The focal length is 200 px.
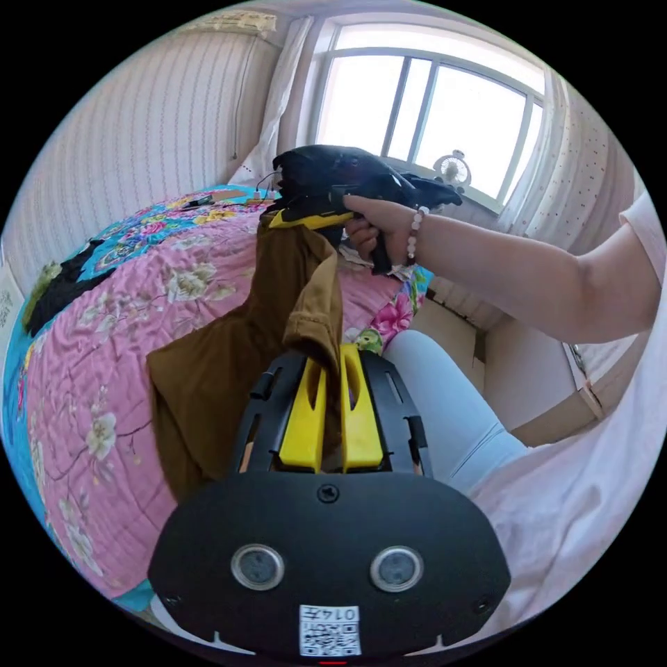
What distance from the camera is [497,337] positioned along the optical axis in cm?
141.6

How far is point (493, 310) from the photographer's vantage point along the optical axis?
1.502 m

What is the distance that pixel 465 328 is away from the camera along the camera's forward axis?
5.542 feet

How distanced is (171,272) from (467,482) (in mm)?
877

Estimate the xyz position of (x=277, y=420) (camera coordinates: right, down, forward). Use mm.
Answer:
(-24, 31, 72)

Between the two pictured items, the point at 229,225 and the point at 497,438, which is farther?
the point at 229,225

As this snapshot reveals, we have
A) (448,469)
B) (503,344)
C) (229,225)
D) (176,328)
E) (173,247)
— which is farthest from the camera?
(503,344)

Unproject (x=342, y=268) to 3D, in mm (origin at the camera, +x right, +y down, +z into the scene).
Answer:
(19, -235, 614)

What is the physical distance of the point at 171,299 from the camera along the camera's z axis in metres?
0.424

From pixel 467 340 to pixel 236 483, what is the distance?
1.992 meters

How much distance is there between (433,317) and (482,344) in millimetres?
586

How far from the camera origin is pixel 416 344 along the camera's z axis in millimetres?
445

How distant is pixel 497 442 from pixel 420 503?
0.966 feet

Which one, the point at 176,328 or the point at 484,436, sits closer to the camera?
the point at 484,436

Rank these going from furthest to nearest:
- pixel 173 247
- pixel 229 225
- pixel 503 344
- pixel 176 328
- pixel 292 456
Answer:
pixel 503 344 > pixel 229 225 > pixel 173 247 > pixel 176 328 > pixel 292 456

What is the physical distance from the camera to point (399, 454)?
0.061 meters

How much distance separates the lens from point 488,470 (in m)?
0.179

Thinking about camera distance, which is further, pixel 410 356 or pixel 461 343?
pixel 461 343

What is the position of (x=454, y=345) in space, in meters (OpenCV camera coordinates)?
(1.015, 0.044, 1.513)

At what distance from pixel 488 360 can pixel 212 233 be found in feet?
6.854

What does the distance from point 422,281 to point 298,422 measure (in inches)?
32.29

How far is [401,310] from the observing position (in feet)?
2.007

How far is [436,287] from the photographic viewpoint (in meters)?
1.745
